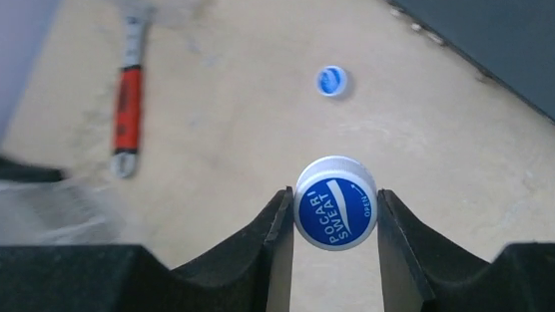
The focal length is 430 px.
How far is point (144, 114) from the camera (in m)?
0.52
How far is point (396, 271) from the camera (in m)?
0.09
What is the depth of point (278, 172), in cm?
42.1
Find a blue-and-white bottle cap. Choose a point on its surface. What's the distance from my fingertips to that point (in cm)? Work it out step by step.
Where the fingertips would meet: at (337, 200), depth ≈ 14.6 cm
Blue-and-white bottle cap: at (334, 187), depth ≈ 13.0 cm
Ahead = object depth - fingertip depth = 13.0 - 14.6 = -1.6 cm
Right of the fingertips ≈ 0.0 cm
Down from the fingertips ≈ -0.8 cm
Straight-line distance = √(ahead² + right² + down²) = √((-1.6)² + 0.0² + (-0.8)²) = 1.8 cm
